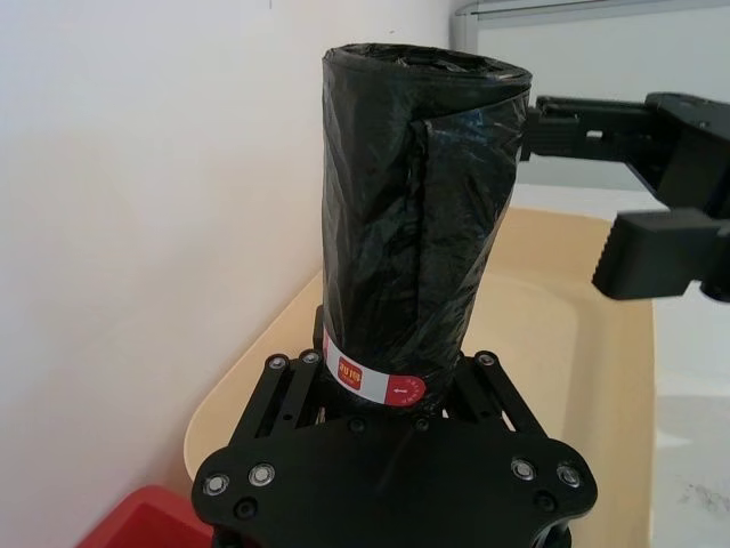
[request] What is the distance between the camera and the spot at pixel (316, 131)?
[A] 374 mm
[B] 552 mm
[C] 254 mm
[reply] A
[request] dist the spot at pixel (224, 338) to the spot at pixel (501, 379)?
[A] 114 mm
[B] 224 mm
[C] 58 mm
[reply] B
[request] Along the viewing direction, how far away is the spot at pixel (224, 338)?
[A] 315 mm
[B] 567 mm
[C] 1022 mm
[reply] A
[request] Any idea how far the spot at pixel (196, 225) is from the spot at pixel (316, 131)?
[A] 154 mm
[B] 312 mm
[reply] A
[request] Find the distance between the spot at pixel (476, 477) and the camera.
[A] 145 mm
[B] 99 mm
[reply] B
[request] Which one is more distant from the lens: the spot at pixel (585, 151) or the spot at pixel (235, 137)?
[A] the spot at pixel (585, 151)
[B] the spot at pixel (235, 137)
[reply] B
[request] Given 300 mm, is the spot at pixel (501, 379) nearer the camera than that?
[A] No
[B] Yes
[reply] B
